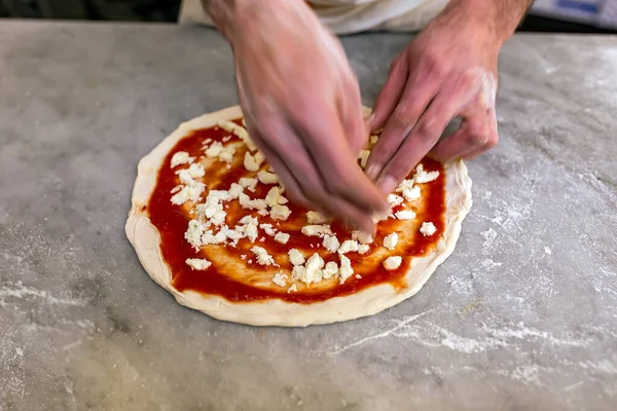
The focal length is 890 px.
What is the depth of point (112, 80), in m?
0.993
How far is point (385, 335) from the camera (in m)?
0.734
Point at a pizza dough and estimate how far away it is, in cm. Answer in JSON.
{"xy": [277, 306], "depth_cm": 74.4}
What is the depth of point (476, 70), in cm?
79.0
